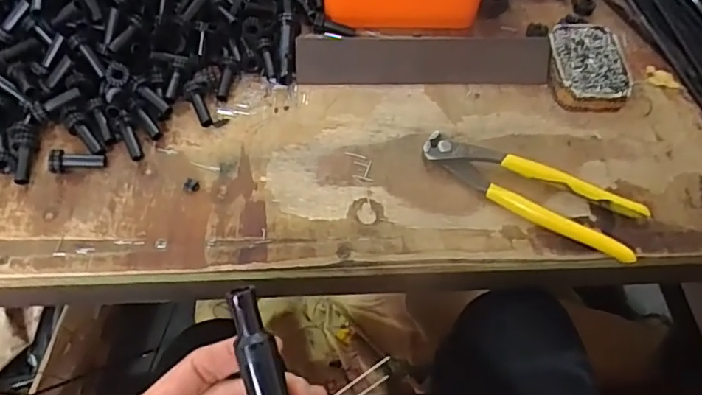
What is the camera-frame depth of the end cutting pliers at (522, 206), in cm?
40.4
